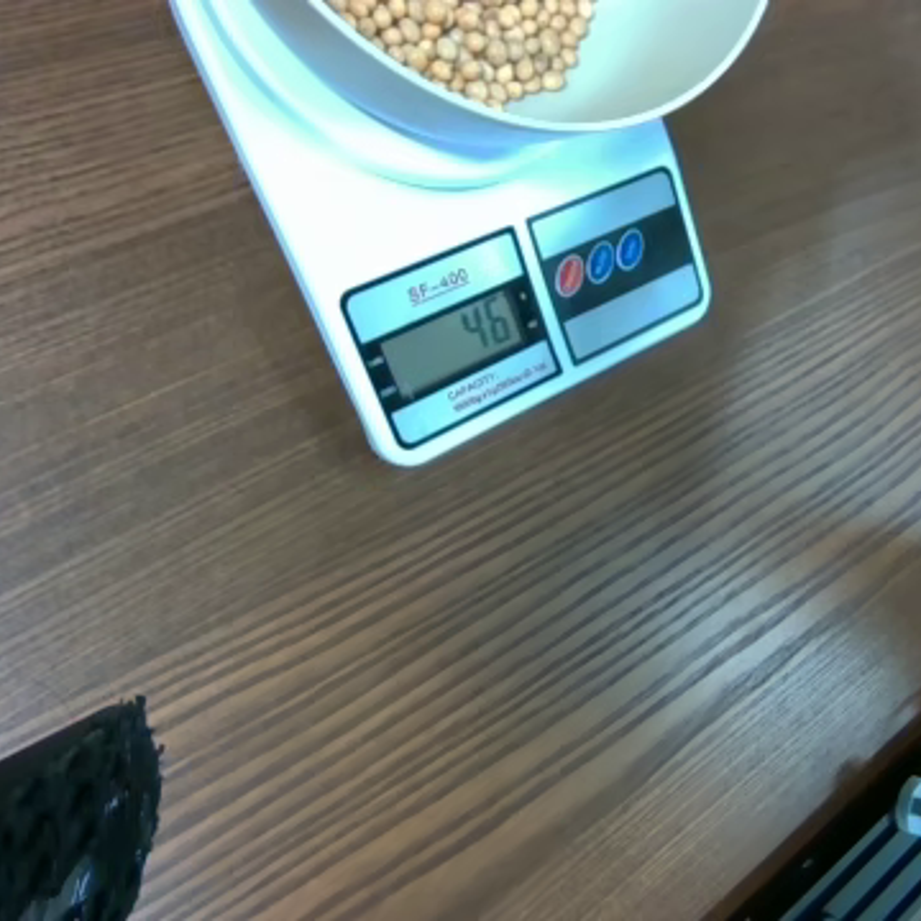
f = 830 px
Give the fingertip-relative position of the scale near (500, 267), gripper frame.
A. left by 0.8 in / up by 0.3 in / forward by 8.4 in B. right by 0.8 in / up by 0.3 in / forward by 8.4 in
A. left by 0.8 in / up by 0.3 in / forward by 8.4 in
